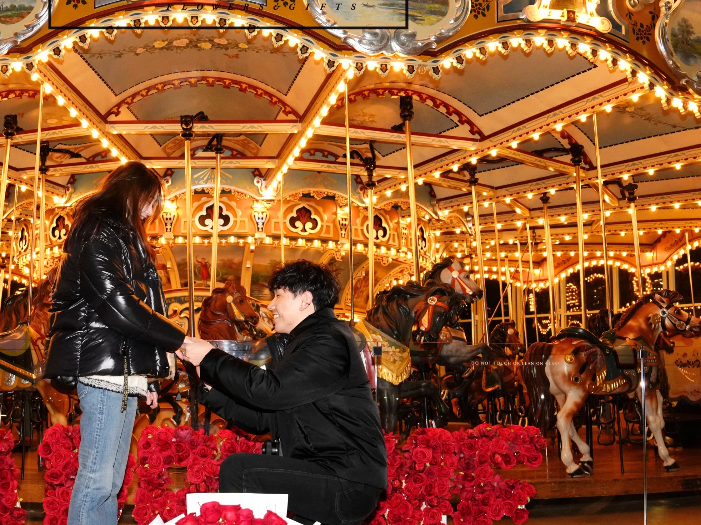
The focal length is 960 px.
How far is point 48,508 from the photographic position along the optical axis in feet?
14.1

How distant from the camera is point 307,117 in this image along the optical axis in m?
8.92

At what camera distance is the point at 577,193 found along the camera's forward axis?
10.3 m

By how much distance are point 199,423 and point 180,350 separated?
4761 millimetres

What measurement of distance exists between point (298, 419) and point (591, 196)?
37.3 ft

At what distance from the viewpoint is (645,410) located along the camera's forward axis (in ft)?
21.2

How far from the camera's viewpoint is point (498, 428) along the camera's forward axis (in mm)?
4913

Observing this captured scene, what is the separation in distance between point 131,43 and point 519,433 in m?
4.84

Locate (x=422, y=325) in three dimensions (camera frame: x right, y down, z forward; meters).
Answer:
(0.58, 0.52, 7.99)

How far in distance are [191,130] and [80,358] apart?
19.1 ft

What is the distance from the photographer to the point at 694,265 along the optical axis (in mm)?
20811

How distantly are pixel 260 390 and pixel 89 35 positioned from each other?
4.22 metres

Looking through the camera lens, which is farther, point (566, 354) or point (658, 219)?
point (658, 219)

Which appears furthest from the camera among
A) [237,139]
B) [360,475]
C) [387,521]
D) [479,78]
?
[237,139]

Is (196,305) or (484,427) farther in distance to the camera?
(196,305)

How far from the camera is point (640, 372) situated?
8.59m

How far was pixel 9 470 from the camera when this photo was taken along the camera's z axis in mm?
4357

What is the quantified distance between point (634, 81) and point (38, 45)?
4552 millimetres

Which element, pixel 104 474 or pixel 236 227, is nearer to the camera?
pixel 104 474

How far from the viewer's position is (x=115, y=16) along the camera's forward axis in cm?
632

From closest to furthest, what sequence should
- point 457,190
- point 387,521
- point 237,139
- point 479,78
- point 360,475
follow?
point 360,475, point 387,521, point 479,78, point 237,139, point 457,190

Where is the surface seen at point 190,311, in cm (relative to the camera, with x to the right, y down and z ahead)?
(-149, 46, 881)

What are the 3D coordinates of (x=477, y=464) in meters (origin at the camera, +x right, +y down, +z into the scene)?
(0.62, 1.00, 4.78)
